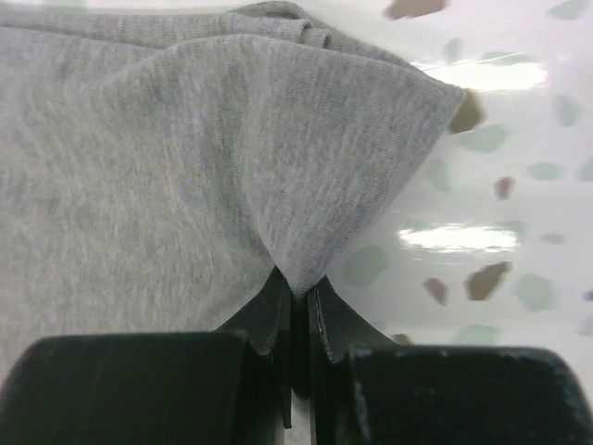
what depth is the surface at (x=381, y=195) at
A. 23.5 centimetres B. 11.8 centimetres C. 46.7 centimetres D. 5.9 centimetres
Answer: B.
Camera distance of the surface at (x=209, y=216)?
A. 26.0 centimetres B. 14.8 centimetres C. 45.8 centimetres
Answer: B.
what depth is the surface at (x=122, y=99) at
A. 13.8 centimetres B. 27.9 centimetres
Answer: A.
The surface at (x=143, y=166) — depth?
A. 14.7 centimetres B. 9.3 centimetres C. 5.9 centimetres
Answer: A.
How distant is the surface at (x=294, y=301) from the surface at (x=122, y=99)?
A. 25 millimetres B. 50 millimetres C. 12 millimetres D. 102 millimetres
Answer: D.
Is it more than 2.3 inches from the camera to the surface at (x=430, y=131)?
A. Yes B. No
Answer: A.
